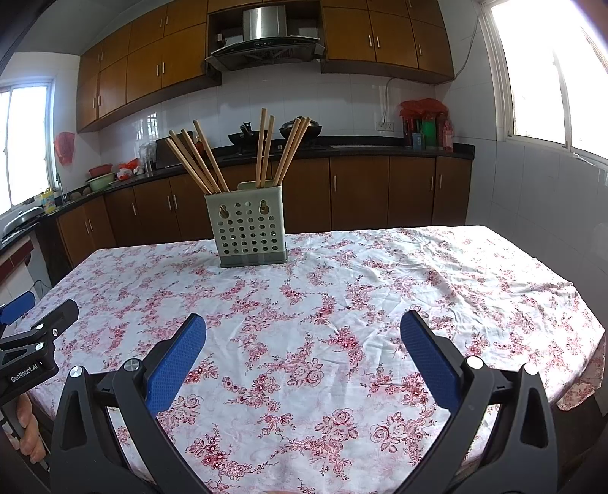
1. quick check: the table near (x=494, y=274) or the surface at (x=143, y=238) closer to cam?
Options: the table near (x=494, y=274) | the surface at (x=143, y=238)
the table near (x=494, y=274)
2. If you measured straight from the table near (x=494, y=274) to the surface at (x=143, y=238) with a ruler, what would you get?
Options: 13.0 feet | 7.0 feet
7.0 feet
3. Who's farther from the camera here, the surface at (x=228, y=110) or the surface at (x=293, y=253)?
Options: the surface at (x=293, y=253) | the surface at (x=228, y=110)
the surface at (x=228, y=110)
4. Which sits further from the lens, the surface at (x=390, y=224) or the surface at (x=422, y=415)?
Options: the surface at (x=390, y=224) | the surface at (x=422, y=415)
the surface at (x=390, y=224)
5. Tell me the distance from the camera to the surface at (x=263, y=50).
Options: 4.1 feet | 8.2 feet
4.1 feet
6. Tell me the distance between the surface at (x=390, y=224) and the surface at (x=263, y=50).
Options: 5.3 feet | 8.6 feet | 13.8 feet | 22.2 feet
5.3 feet
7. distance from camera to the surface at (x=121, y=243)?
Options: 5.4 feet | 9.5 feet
5.4 feet
